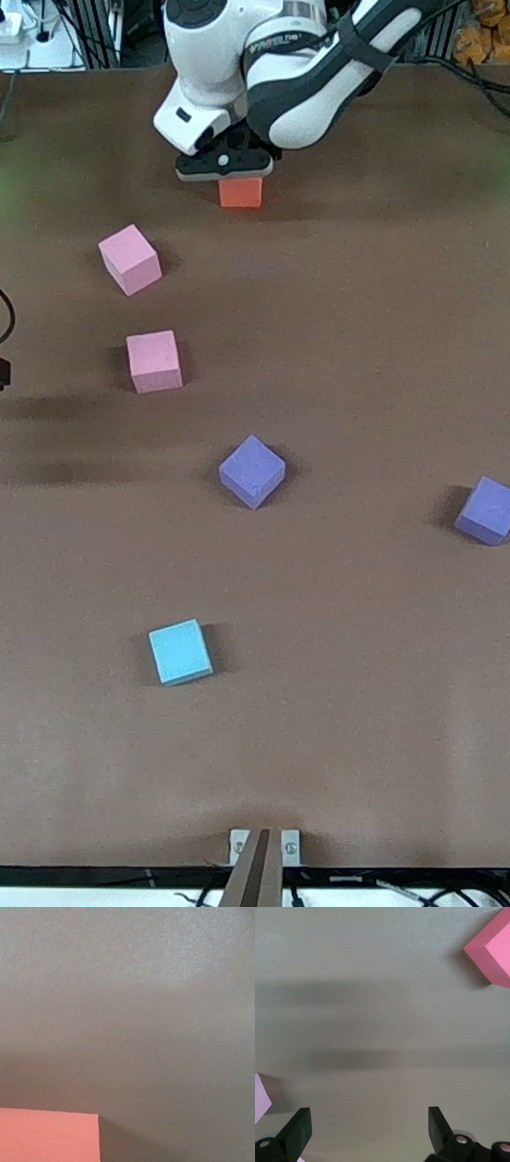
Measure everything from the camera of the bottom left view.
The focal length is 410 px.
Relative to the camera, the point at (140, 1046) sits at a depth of 18.7 cm.
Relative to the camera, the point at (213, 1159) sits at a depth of 20.5 cm.
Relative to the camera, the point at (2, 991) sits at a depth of 17.7 cm.
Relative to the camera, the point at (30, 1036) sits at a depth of 18.2 cm.
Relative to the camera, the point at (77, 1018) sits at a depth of 18.1 cm.
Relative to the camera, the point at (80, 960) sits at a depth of 17.5 cm.
